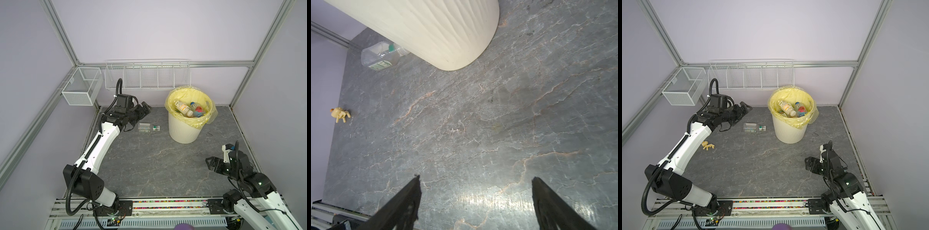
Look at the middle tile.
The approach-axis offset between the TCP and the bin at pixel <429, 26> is 161 mm.
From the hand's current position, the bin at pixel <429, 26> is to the left.
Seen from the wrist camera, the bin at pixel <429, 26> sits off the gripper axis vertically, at 106 mm up.
